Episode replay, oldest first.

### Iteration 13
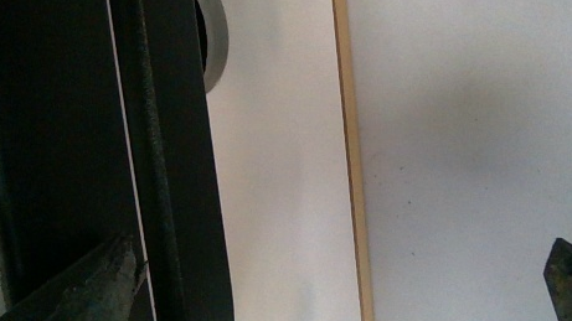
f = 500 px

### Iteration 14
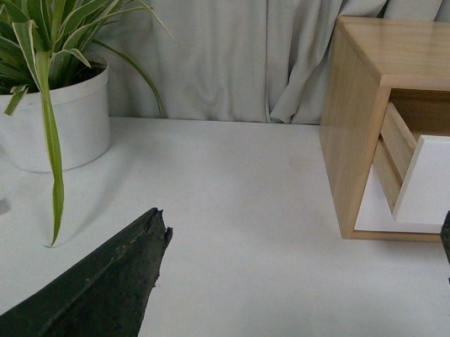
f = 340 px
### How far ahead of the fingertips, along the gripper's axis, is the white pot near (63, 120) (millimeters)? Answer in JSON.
{"value_mm": 328}

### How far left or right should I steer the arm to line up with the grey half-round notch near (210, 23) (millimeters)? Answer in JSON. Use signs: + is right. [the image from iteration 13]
{"right_mm": -32}

